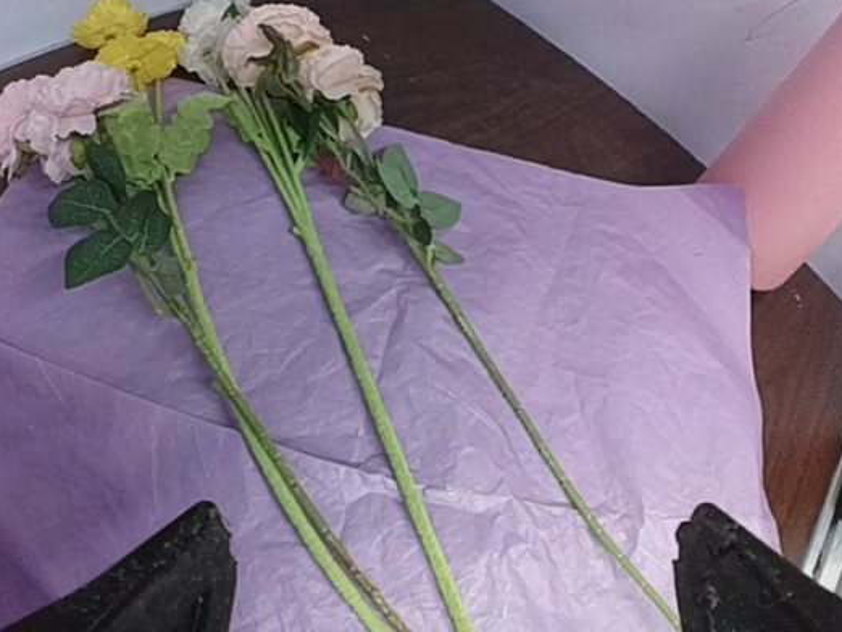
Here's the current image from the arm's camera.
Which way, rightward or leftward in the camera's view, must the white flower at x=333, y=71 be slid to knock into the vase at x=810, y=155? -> rightward
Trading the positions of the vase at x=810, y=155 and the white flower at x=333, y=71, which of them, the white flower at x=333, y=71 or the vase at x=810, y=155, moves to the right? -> the white flower
